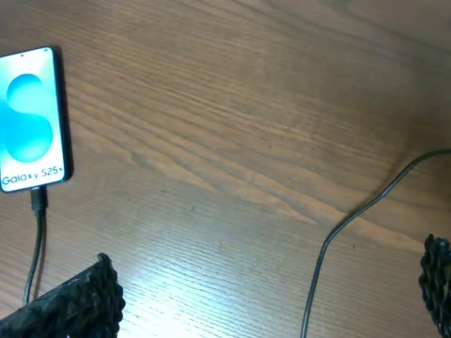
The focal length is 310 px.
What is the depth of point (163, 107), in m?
0.333
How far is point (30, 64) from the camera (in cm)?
33.8
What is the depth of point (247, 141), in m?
0.324
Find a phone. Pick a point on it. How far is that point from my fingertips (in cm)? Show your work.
Where the fingertips would meet: at (259, 279), depth ≈ 9.5 cm
Phone: at (30, 104), depth ≈ 33.1 cm
Ahead = object depth − fingertip depth = 33.1 − 9.5 = 23.6 cm
Right of the fingertips ≈ -25.2 cm
Down from the fingertips ≈ -10.4 cm
Distance = √(ahead² + right² + down²) = √(23.6² + (-25.2)² + (-10.4)²) = 36.1 cm
